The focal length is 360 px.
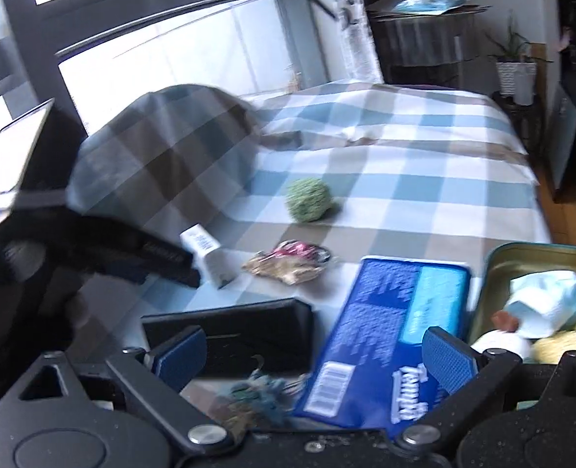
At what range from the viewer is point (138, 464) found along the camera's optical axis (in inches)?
1.78

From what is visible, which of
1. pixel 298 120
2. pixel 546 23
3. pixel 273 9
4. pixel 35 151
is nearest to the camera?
pixel 35 151

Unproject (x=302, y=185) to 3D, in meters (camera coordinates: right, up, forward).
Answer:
(0.019, 0.063, 0.470)

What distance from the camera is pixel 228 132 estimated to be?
0.63m

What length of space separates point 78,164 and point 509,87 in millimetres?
1155

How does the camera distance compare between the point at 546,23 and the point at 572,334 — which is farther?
the point at 546,23

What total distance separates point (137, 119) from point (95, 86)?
1.278 ft

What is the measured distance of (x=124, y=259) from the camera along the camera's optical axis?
211mm

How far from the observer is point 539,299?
0.725 feet

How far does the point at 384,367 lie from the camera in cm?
22.3

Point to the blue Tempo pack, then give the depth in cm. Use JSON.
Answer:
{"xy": [386, 330], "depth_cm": 24.6}

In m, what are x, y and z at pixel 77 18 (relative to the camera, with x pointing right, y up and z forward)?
(-0.431, 0.428, 0.546)

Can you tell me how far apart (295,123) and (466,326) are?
1.832 ft

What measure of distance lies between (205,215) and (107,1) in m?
0.55

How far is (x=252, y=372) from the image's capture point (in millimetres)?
317

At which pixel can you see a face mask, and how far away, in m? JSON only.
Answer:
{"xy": [547, 300], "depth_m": 0.217}

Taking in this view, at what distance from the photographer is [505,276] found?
0.31 m

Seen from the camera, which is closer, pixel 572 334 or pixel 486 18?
pixel 572 334

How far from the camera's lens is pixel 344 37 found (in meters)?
1.01
